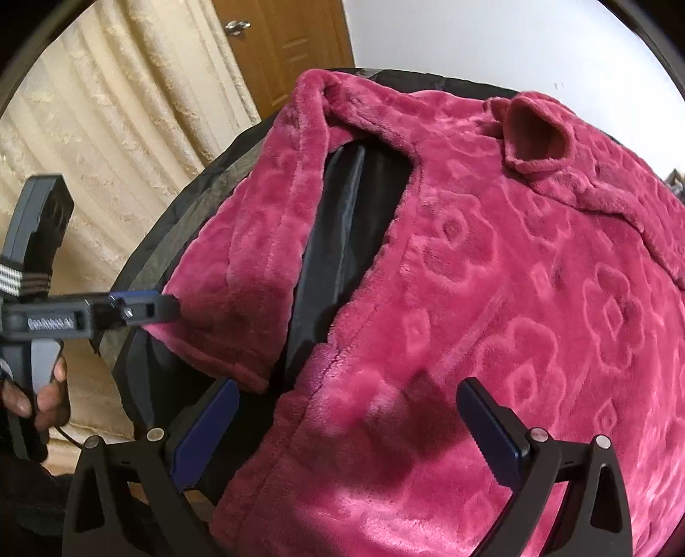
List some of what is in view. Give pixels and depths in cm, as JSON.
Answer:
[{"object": "magenta fleece robe", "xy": [492, 278], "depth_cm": 16.4}]

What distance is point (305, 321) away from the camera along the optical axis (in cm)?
18.1

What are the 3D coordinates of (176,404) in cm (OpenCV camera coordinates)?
(-13.2, 8.3, 16.7)

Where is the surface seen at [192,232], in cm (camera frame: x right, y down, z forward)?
(-16.3, -7.2, 24.8)

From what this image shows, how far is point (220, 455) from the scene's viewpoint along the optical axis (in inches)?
5.82

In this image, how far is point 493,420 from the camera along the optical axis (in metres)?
0.078

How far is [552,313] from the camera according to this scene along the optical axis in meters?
0.148

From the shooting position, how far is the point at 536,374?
13.4 cm

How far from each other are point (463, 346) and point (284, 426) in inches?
4.56

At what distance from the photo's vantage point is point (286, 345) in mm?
177

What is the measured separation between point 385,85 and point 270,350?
0.474 m

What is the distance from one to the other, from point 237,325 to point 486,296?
173 millimetres

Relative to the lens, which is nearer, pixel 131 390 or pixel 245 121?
pixel 131 390

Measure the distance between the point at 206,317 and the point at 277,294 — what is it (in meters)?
0.060

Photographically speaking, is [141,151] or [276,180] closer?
[276,180]

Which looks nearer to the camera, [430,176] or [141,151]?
[430,176]

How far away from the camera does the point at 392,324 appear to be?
0.159 metres

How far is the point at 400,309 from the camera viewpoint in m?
0.163
